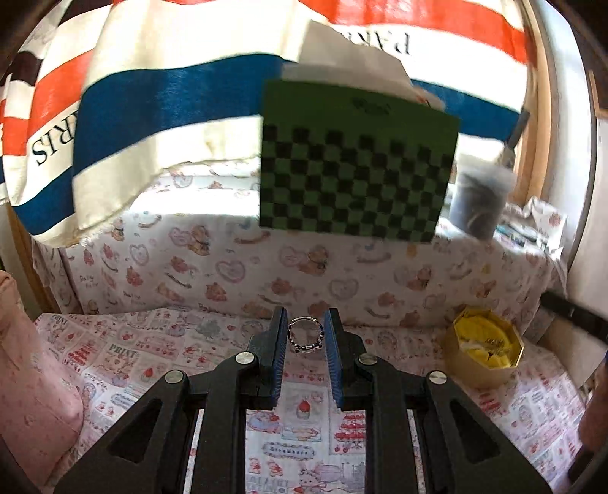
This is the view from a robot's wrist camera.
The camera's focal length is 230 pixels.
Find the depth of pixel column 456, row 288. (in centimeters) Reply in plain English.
The distance between the lens and pixel column 456, row 288 is 26.9 cm.
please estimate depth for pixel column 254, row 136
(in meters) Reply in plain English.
Pixel column 254, row 136 sits 0.193 m from the camera.
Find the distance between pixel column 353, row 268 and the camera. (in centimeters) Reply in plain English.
The range from the camera to pixel column 353, row 268 is 25.8 cm.
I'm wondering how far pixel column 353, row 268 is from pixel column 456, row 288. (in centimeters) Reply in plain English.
The actual distance between pixel column 456, row 288 and pixel column 353, row 268 is close to 15.9 cm.
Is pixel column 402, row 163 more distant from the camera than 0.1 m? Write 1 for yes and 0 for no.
1
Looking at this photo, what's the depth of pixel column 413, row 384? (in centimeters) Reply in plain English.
In camera coordinates, pixel column 413, row 384 has a depth of 6.7 cm.
